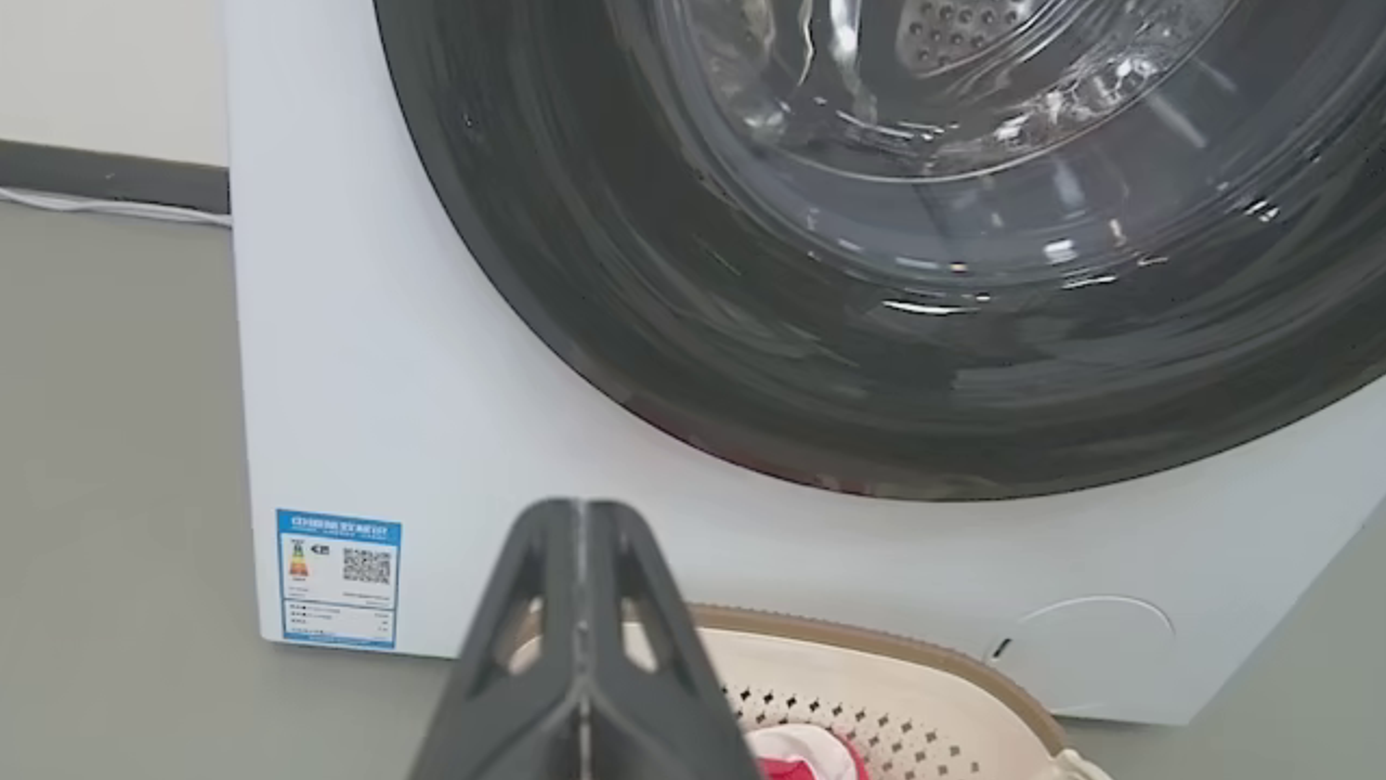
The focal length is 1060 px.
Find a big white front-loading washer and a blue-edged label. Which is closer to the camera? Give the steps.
Big white front-loading washer: at (971, 46), depth ~ 44.6 cm
Blue-edged label: at (334, 544), depth ~ 58.3 cm
Depths: 44.6 < 58.3
Answer: big white front-loading washer
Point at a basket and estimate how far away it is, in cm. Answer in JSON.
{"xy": [951, 735], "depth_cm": 55.3}
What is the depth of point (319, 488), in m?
0.56
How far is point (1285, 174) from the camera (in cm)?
44.9
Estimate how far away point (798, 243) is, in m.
0.46
